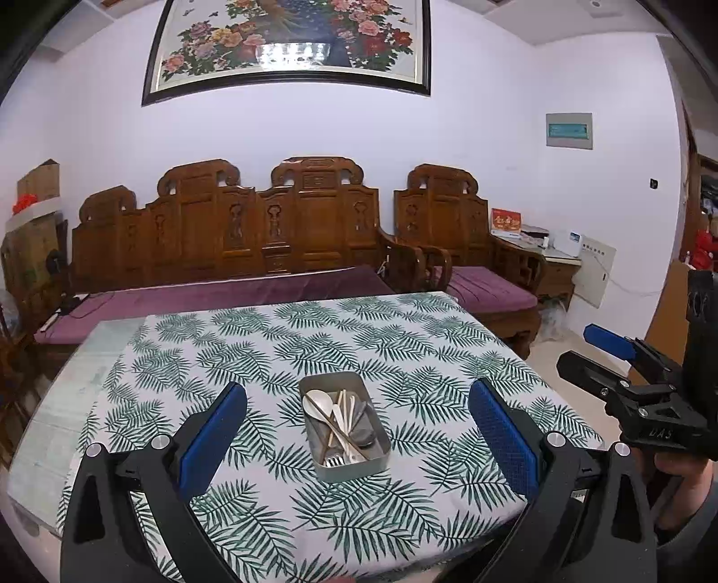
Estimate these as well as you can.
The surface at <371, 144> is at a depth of 1.44 metres.
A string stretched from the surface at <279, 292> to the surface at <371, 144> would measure 1.02 metres.
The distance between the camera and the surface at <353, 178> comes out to 1.48 metres.
